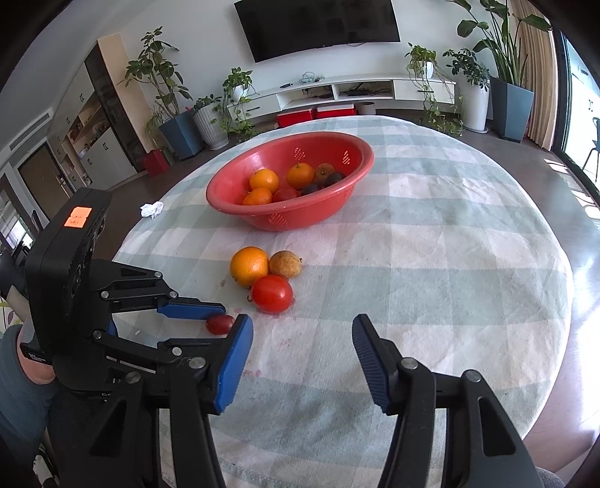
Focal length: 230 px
Which of these is closer to the viewer: the small fruit @ (219,325) or the crumpled white tissue @ (152,209)? Format: JSON
Answer:
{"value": "small fruit"}
what depth is the point at (195,250) at
Measure in inches. Roughly is fine. Format: JSON
Answer:
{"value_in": 11}
Quick one: the point at (279,317) nearer the lens than the point at (362,317)? Format: JSON
Answer:
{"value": false}
Check the photo: how much farther is the point at (165,89) than the point at (470,285) in inches? Roughly is fine. Format: JSON
Answer:
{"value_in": 62}
